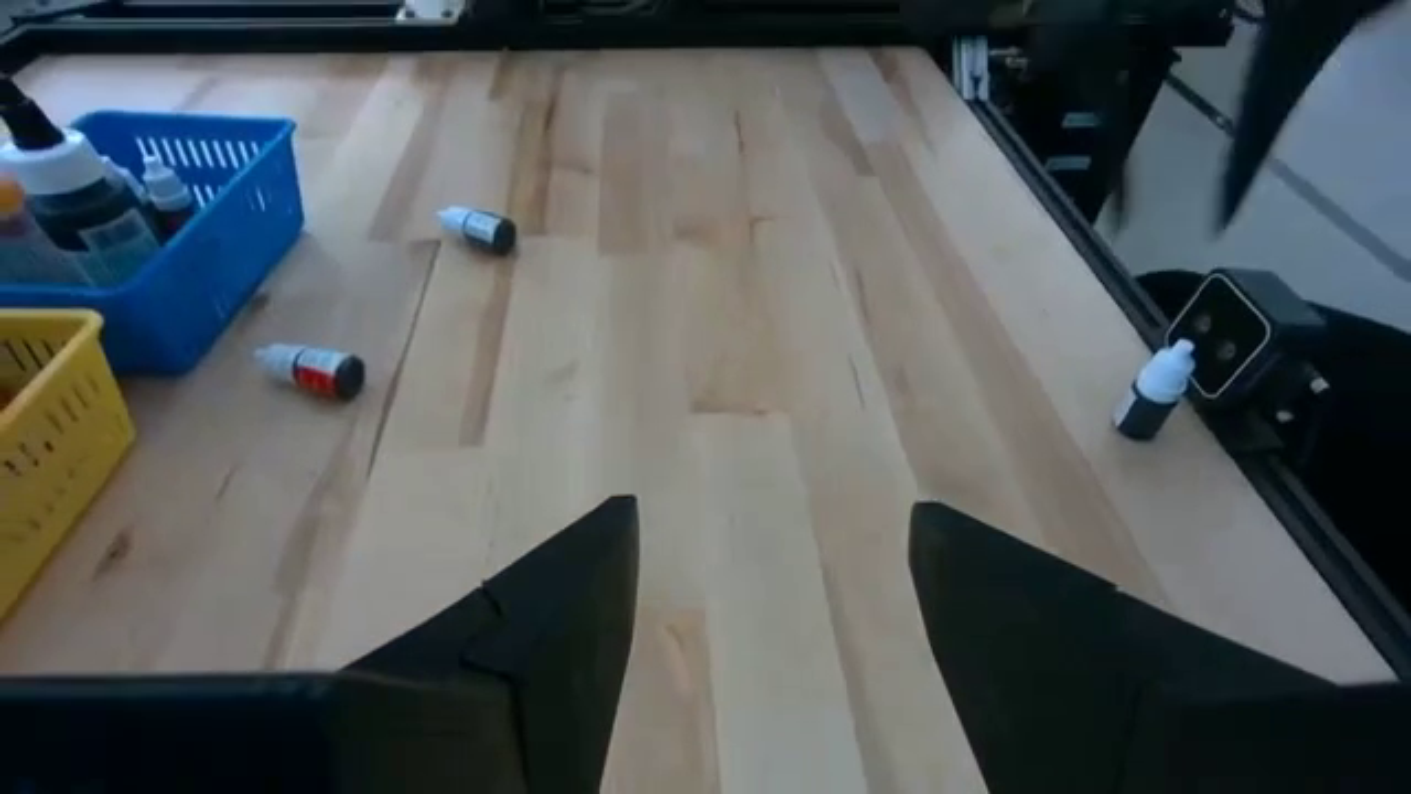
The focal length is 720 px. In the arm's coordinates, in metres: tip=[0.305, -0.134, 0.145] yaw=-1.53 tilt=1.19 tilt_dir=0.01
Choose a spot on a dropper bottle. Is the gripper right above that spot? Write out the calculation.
Dropper bottle: at (1158, 393)
Where the gripper would land: below the image
Gap right in the image ≈ 0.180 m
Gap up in the image ≈ 0.151 m
Image right, in the arm's axes = (cos(yaw), sin(yaw)) = (cos(-1.53), sin(-1.53)) = (0.041, -0.999)
Image up, in the arm's axes = (-sin(yaw), cos(yaw)) = (0.999, 0.041)
Move = gap right * image right + gap up * image up = 0.180 * (0.041, -0.999) + 0.151 * (0.999, 0.041) = (0.158, -0.174) m
Goal = tip + move = (0.305, -0.134) + (0.158, -0.174) = (0.463, -0.308) m
Length of the move = sqrt(0.158^2 + (-0.174)^2) = 0.235 m
Lined up (within 0.02 m)? 0.235 >= 0.02, so no
